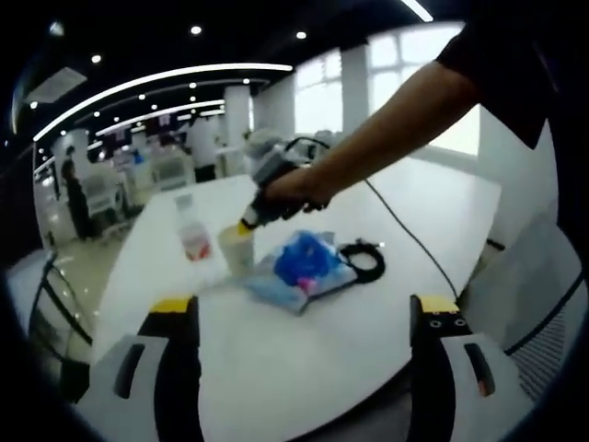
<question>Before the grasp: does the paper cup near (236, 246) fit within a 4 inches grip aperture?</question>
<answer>Yes</answer>
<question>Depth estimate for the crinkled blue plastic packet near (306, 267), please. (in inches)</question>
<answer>13.2</answer>
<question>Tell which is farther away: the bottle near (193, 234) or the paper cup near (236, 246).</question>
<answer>paper cup</answer>
